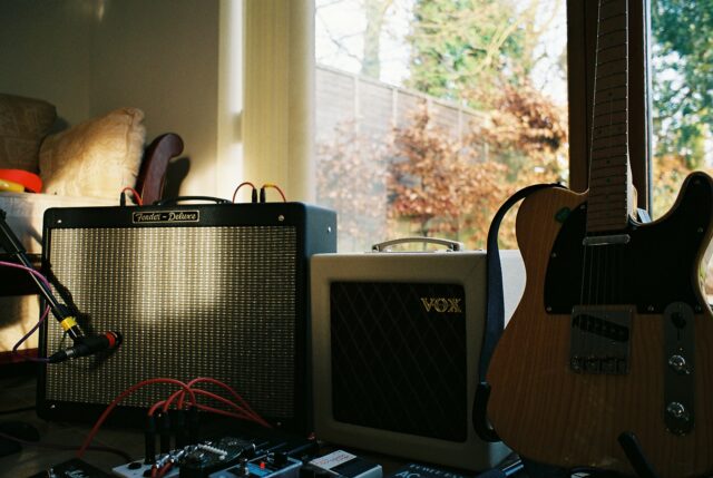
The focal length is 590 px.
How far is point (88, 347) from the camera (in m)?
1.076
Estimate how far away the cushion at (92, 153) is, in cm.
176.1
